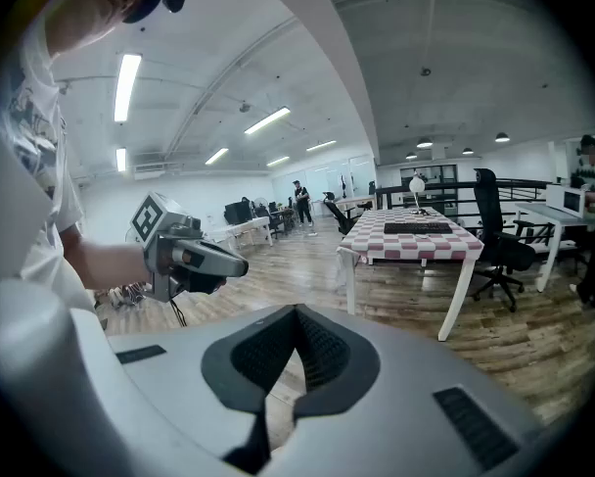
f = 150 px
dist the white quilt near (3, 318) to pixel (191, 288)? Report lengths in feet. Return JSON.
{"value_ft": null}
